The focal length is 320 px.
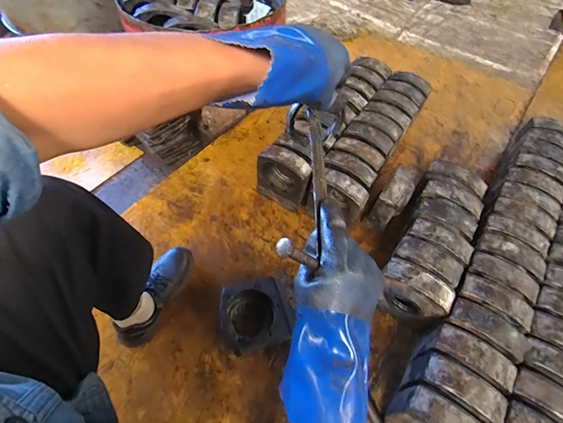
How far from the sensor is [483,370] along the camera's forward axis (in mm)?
658

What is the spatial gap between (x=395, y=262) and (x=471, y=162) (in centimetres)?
72.3

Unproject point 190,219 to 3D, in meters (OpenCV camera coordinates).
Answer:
(-0.293, 0.026, 1.018)

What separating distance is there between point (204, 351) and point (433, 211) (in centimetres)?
72.0

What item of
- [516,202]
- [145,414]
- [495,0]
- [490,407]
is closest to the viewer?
[490,407]

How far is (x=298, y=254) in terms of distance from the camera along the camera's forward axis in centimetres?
31.0

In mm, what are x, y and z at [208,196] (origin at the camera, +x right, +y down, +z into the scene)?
(-249, -53, 1085)

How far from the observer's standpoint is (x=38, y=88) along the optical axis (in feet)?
0.743

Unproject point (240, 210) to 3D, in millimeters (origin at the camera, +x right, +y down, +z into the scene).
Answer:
(-140, -3, 1085)

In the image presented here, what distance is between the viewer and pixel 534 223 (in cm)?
87.6

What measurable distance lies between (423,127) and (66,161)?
54.05 inches

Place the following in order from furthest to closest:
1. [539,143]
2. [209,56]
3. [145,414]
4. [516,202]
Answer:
[539,143]
[516,202]
[145,414]
[209,56]

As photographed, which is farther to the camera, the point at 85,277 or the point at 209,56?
the point at 85,277

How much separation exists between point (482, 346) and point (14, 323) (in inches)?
32.75

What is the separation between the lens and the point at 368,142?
1009mm

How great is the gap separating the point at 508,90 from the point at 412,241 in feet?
4.090

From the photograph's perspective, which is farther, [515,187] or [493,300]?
[515,187]

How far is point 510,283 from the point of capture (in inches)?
30.32

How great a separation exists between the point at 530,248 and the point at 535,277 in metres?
0.076

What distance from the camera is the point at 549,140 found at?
42.21 inches

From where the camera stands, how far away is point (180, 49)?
0.902 feet

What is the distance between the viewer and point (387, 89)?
1.183m

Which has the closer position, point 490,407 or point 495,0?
point 490,407
